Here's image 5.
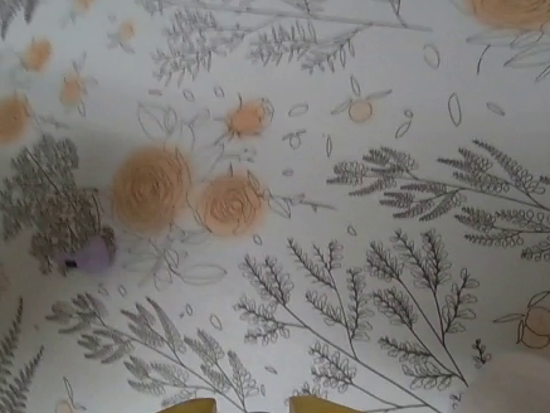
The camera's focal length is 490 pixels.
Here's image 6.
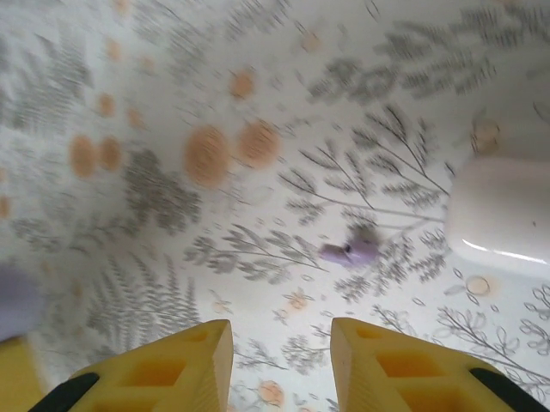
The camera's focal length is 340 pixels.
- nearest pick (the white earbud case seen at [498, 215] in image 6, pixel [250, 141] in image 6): the white earbud case seen at [498, 215] in image 6
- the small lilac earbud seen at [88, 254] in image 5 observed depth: 21.0 centimetres
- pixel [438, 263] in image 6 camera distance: 16.0 centimetres
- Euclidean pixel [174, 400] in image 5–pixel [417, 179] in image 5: 12.8 centimetres
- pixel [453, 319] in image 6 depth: 15.9 centimetres
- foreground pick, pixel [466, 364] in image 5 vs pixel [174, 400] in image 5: pixel [466, 364] in image 5
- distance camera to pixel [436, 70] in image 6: 15.2 centimetres
